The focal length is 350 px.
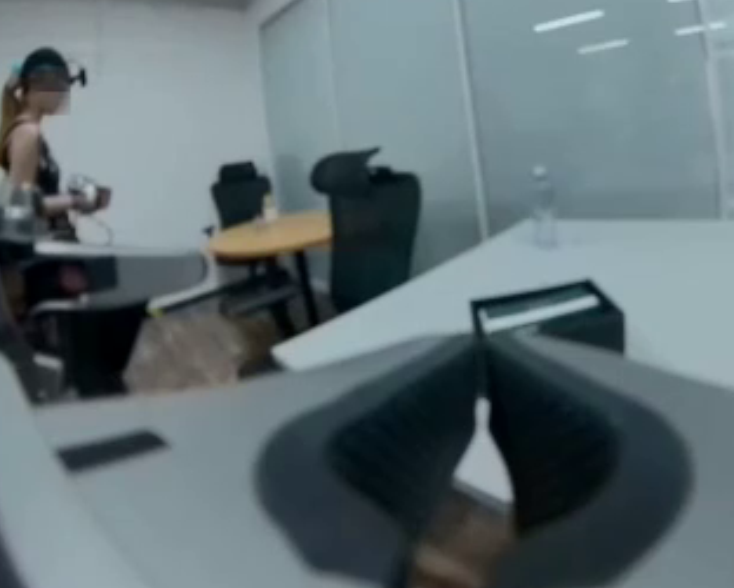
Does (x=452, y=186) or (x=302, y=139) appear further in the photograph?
(x=302, y=139)

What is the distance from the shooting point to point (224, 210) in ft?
10.365

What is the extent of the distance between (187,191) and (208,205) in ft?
0.728

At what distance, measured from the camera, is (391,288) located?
45.25 inches

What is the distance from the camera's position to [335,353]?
2.259 ft

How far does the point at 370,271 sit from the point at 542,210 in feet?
1.963

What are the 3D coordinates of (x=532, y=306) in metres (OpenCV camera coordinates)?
(0.231, 0.029, 0.482)

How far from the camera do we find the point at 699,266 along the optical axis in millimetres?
548

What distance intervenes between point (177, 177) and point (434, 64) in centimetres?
250.4

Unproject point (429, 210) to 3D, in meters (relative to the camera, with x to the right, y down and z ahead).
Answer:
(0.337, -0.456, 1.941)

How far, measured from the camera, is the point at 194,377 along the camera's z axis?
2183 mm

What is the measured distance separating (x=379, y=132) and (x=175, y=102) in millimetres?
2080

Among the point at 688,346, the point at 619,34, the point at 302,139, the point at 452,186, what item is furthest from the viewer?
the point at 302,139

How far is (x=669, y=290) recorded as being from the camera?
530 millimetres

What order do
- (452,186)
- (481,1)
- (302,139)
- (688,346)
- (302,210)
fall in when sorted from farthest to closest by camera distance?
(302,210)
(302,139)
(452,186)
(481,1)
(688,346)

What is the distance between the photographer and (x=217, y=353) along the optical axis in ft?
7.941

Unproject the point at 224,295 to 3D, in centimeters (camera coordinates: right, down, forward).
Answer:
(-128.5, 5.1, 339.5)

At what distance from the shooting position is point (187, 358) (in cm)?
241.4

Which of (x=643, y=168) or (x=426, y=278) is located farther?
(x=643, y=168)

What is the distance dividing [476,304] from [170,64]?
11.434 ft

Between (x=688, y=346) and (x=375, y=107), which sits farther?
(x=375, y=107)

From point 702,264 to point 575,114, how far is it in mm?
893

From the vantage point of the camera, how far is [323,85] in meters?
2.277
